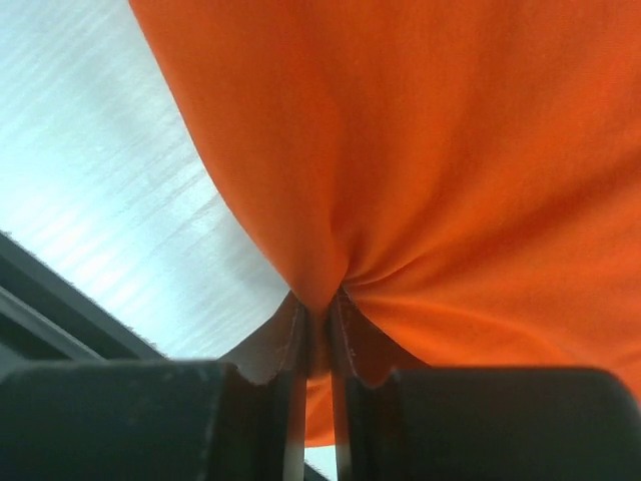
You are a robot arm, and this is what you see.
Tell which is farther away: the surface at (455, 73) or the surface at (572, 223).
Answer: the surface at (572, 223)
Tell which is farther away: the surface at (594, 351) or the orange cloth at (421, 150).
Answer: the surface at (594, 351)
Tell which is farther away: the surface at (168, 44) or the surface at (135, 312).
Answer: the surface at (135, 312)
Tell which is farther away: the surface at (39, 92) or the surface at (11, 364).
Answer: the surface at (11, 364)
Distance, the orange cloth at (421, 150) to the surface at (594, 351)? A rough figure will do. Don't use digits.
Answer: thirteen centimetres
